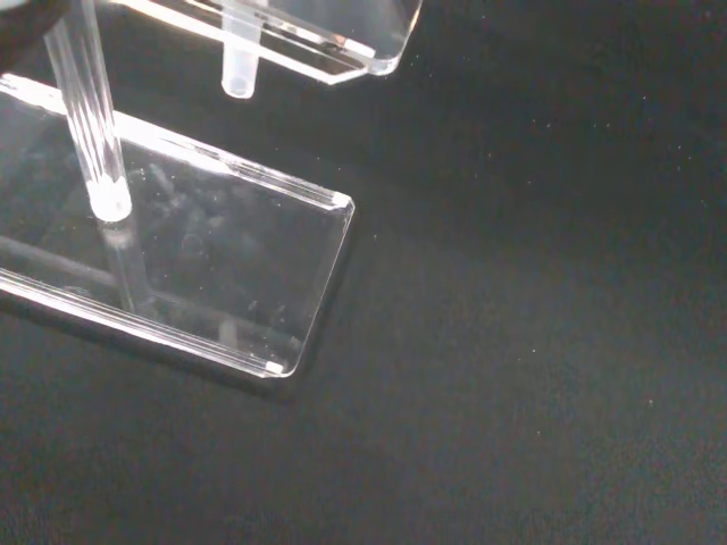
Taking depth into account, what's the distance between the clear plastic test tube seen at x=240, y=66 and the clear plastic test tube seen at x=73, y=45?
Roughly 2.2 inches.

